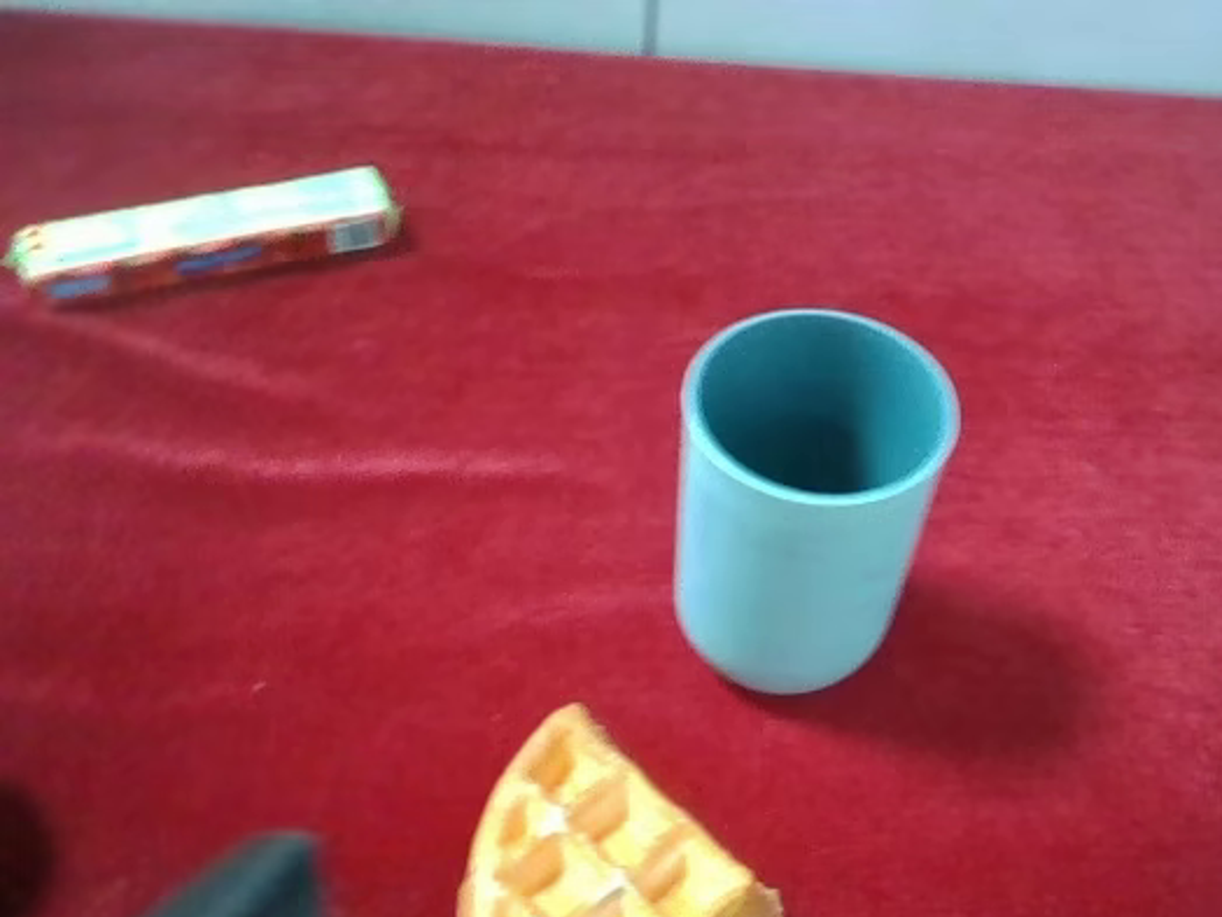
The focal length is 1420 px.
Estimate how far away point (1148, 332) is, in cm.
56.5
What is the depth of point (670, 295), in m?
0.553
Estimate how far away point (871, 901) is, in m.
0.404
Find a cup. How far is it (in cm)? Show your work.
Pixel: (822, 418)
Edges: (808, 689), (823, 311)
Size in the image = sqrt((823 - 808)^2 + (689 - 311)^2) = 378 px
True size ≈ 11.3 cm
Distance from the camera = focal length * true size / size in the image = 1420 * 11.3 / 378 = 42.4 cm
